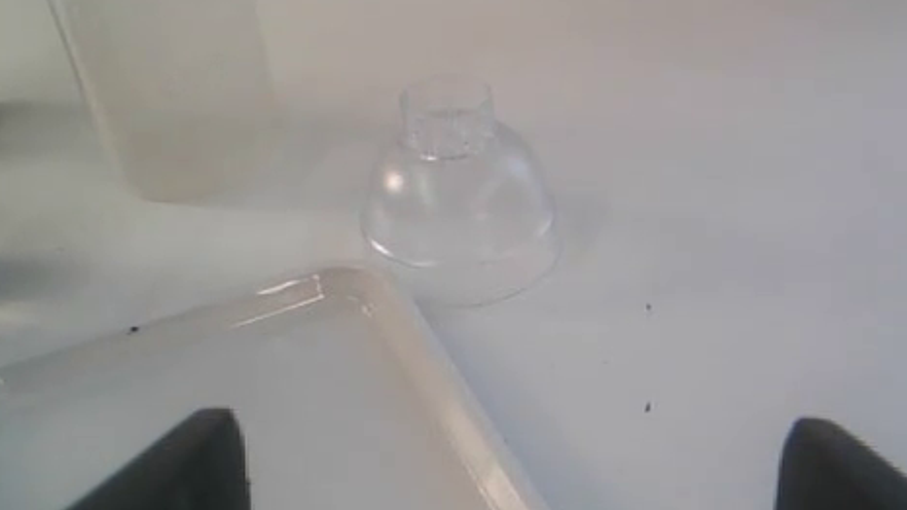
Estimate the lid's real width, not how big it looks in the image. No need to be exact. Tell me briefly. Answer: Somewhere near 9 cm.
Could you estimate how far the lid is from the camera? No need to be exact. Tell me briefly. Answer: About 40 cm.
